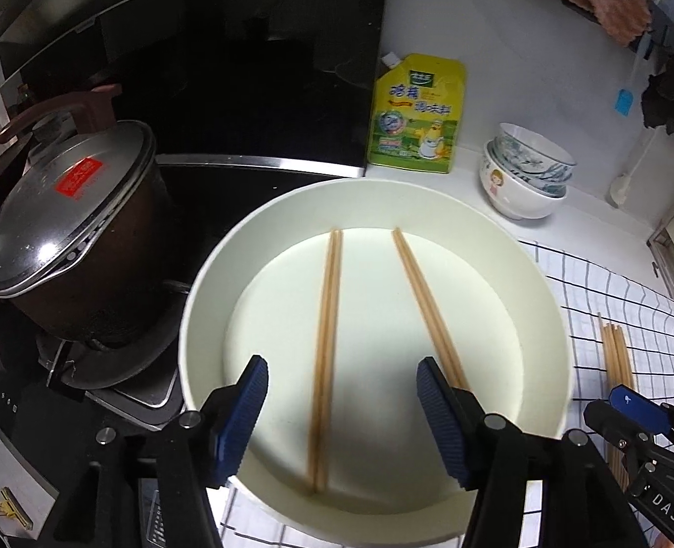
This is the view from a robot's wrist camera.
depth to the spot at 131,345 ... 8.6 inches
d_depth(the spot at 213,199, the spot at 262,524) ... 8.1 inches
the spot at 379,130 z-depth ... 15.6 inches
the spot at 203,428 depth estimate ... 2.7 inches
lens-to-spot at 389,242 distance ... 11.9 inches
camera range to the spot at 170,210 ... 9.3 inches
